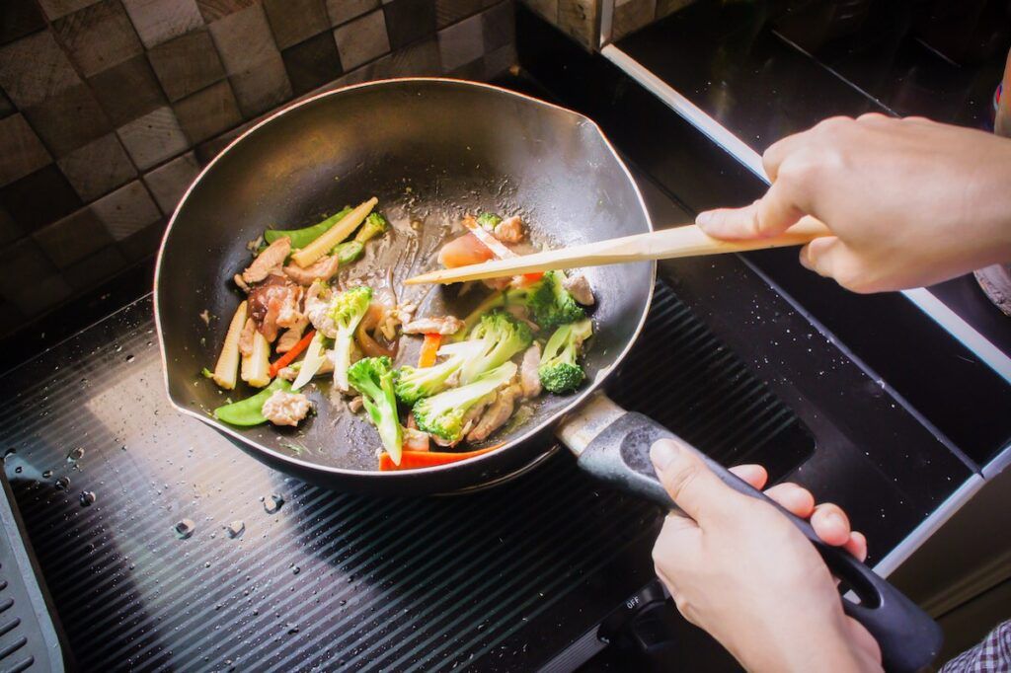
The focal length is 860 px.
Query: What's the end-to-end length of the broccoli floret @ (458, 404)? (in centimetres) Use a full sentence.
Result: The longest measurement of the broccoli floret @ (458, 404) is around 6.0 centimetres.
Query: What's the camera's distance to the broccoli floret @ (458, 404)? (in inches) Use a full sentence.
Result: The estimated depth of the broccoli floret @ (458, 404) from the camera is 18.0 inches.
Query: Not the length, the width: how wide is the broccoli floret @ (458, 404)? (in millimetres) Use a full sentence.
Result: Measured across, the broccoli floret @ (458, 404) comes to 26 millimetres.
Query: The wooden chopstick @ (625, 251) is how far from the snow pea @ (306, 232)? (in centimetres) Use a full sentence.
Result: Measured in 3D, the distance from the snow pea @ (306, 232) to the wooden chopstick @ (625, 251) is 22.0 centimetres.
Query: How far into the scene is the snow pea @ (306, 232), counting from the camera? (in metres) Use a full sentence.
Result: The snow pea @ (306, 232) lies at roughly 0.527 metres from the camera.
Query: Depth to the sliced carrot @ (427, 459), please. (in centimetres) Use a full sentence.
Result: The camera is separated from the sliced carrot @ (427, 459) by 44.0 centimetres.
